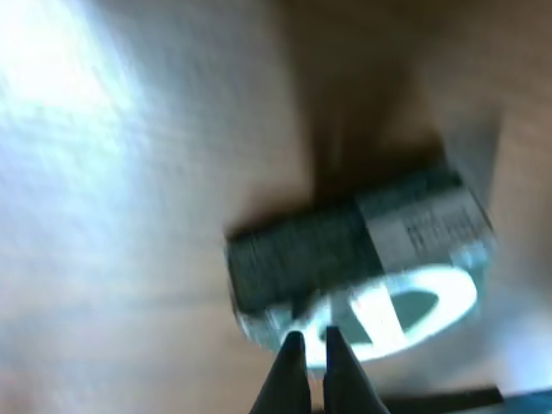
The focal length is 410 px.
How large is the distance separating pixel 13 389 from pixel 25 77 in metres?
0.15

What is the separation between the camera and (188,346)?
172 mm

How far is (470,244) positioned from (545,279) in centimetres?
14.0

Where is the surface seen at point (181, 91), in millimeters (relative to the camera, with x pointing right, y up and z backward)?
(-17, 21, -77)

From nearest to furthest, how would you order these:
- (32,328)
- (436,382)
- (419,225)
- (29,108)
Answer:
(29,108) < (419,225) < (32,328) < (436,382)

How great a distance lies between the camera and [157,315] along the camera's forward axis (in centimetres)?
14.5

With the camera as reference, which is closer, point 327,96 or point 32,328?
point 327,96

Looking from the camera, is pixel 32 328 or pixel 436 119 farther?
pixel 32 328

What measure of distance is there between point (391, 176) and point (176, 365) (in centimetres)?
13.4

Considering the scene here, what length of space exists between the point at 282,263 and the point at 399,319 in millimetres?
36

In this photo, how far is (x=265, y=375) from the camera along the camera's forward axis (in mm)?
225

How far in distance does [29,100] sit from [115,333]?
0.10m

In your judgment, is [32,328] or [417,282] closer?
[417,282]

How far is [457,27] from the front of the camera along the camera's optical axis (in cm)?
7.6

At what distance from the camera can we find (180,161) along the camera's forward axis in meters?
0.09

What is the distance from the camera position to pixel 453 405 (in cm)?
41.3

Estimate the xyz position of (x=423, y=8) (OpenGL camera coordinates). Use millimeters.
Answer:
(26, 35, -72)

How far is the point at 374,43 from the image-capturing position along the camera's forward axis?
0.248ft

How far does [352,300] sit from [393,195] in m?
0.03

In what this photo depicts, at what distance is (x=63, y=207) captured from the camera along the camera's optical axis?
95 mm

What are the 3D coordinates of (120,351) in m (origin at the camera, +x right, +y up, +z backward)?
(-0.060, -0.056, -0.163)

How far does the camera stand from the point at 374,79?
8.2 cm

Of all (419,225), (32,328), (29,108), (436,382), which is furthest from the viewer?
(436,382)
